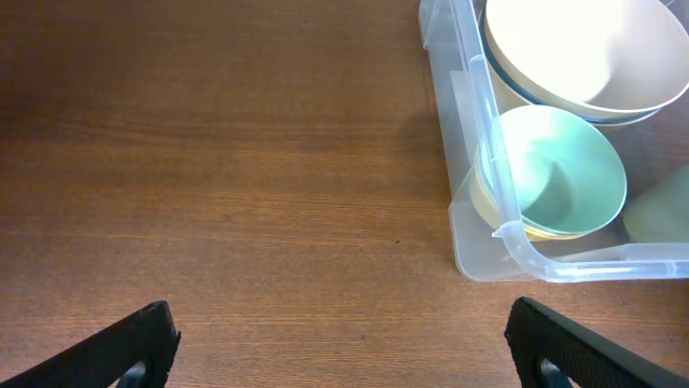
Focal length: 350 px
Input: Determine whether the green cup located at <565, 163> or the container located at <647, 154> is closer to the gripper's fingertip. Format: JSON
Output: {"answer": "green cup"}
